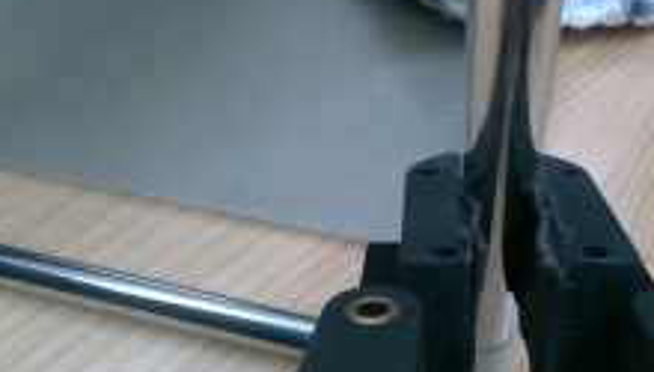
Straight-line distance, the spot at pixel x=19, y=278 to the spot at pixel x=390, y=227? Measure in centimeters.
Around 9.3 centimetres.

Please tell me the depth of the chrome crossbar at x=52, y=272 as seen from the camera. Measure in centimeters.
Around 17.1 centimetres.

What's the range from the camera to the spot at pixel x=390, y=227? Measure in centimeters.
Around 17.0 centimetres.

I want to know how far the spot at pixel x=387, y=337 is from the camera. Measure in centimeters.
Around 6.8 centimetres.

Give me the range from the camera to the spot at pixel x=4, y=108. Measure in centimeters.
Around 21.8 centimetres.

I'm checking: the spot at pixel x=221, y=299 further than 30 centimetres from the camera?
No.

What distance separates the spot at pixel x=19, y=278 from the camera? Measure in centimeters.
Around 17.3 centimetres.

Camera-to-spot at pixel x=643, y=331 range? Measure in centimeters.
Around 6.4 centimetres.

